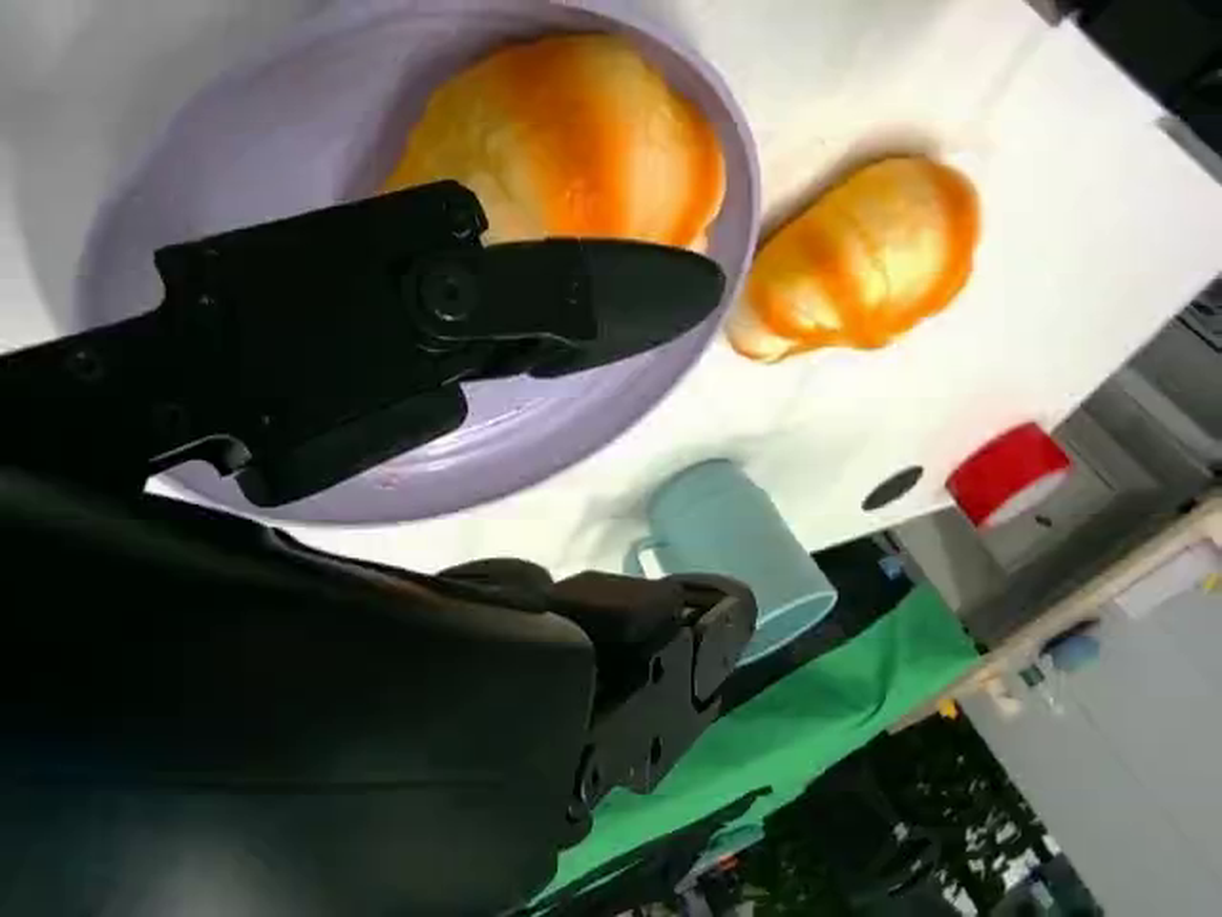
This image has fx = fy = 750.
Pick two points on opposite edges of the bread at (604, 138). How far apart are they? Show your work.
Real size ≈ 7.9 cm
Edge pixels: (409, 132), (718, 142)
Apparent size = √((718 − 409)² + (142 − 132)²) = 309 px
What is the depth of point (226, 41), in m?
0.161
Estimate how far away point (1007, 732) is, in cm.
226.0
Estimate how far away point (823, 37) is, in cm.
23.0
